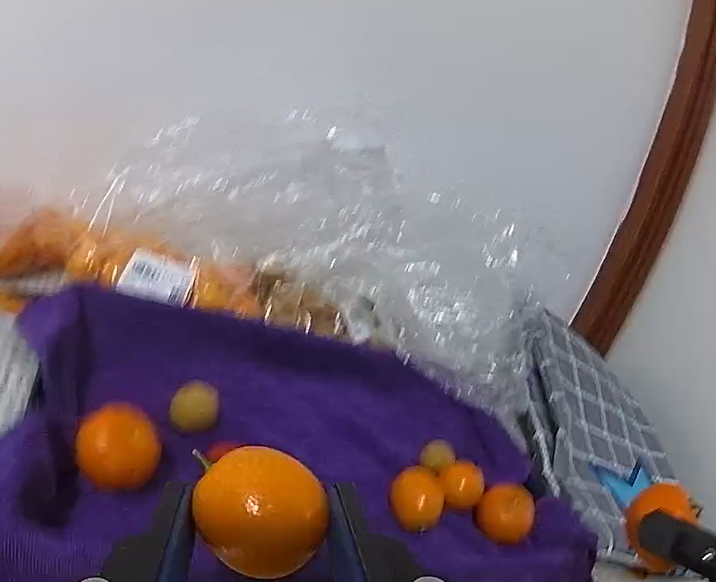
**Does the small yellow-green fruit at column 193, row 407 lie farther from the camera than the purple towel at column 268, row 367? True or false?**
false

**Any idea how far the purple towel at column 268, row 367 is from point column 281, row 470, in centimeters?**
24.6 cm

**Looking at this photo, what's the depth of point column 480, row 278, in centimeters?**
44.3 cm

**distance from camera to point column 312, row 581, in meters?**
0.168 m

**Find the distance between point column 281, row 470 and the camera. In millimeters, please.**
106 mm

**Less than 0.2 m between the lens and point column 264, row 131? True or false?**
false

